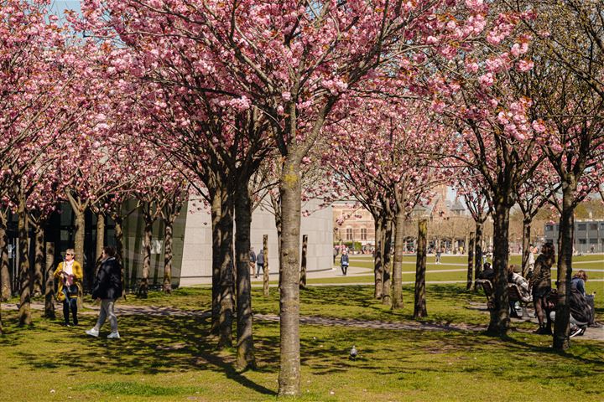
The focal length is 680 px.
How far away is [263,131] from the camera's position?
12.5 m

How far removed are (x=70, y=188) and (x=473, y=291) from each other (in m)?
18.1

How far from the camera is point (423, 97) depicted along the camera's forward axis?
1024cm

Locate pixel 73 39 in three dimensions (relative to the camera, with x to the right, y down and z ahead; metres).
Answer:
(-5.87, -4.15, 17.45)

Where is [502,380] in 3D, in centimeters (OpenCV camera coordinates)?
(302, 271, 1025)

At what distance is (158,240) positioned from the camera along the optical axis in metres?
37.0

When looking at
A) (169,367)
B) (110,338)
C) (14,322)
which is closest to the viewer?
(169,367)

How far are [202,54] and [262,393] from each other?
216 inches

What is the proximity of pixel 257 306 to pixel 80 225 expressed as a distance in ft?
21.1

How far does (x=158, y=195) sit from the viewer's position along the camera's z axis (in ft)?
96.4

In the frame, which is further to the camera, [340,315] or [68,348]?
[340,315]

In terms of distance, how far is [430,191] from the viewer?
33250 millimetres

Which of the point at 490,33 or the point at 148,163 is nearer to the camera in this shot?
the point at 490,33

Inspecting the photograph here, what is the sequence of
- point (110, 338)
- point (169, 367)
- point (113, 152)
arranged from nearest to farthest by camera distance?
1. point (169, 367)
2. point (110, 338)
3. point (113, 152)

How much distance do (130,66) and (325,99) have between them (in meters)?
3.24

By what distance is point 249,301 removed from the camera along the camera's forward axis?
11.5 m

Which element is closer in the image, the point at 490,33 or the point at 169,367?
the point at 490,33

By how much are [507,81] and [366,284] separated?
76.1 feet

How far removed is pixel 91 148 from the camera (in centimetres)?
1992

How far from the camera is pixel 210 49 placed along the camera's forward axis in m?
10.6

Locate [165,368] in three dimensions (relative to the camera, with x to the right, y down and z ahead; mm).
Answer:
(-2318, 2846, 11562)

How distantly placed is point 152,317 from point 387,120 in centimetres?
1007

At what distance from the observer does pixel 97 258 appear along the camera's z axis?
76.4 ft
